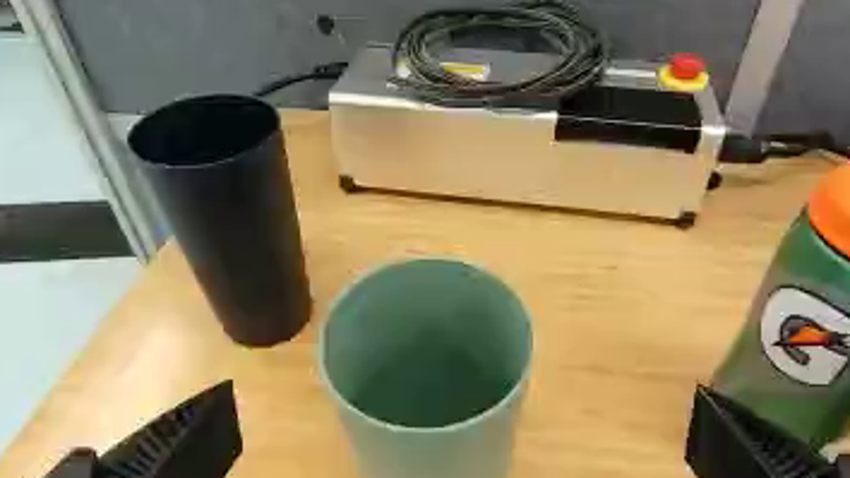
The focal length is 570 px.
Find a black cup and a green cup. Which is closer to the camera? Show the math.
Black cup: pixel (234, 130), depth ≈ 38.8 cm
Green cup: pixel (426, 339), depth ≈ 29.2 cm
Compare the depths: 29.2 < 38.8
Closer: green cup
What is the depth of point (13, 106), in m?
2.133
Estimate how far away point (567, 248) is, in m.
0.519
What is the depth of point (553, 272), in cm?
49.8
